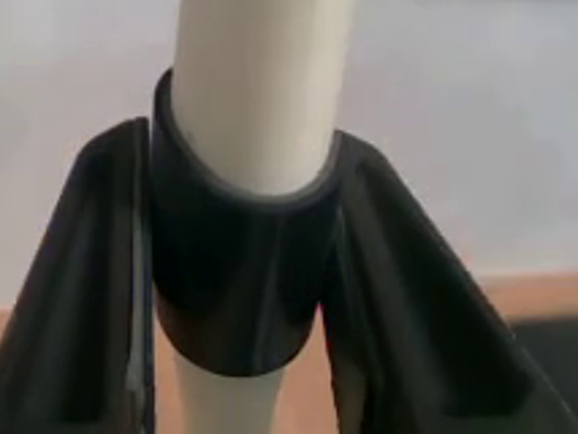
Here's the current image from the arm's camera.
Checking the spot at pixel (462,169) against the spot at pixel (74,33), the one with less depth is the spot at pixel (74,33).
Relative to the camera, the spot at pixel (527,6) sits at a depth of 820 mm.
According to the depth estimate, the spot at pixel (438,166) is 886 mm from the camera.
